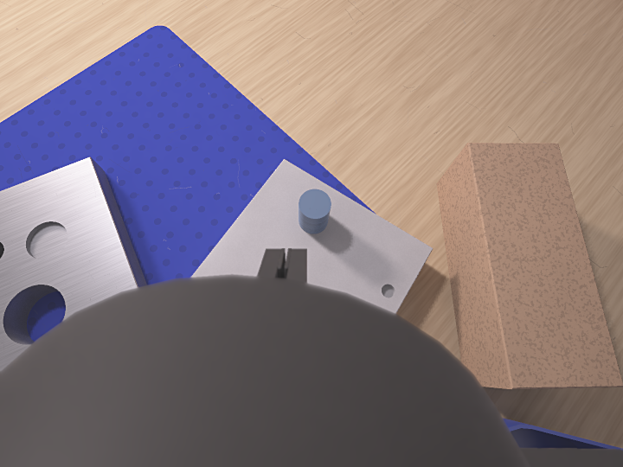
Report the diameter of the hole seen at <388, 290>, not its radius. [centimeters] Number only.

0.8

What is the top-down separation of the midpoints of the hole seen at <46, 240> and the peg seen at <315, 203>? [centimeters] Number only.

16.8

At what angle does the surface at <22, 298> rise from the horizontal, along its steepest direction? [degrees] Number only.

90

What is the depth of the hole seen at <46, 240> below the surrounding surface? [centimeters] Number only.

0.4

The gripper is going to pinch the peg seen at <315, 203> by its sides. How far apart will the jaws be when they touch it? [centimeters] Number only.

1.9

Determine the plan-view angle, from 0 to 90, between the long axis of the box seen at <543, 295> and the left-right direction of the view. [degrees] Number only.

89

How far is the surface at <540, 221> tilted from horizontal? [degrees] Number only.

0

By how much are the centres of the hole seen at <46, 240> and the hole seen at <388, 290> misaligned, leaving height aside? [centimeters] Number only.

21.6

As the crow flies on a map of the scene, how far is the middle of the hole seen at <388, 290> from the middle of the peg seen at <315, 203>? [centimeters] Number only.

6.4

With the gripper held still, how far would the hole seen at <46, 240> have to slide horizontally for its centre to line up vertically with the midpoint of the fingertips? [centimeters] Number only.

16.2

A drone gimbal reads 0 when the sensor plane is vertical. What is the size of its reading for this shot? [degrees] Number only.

70

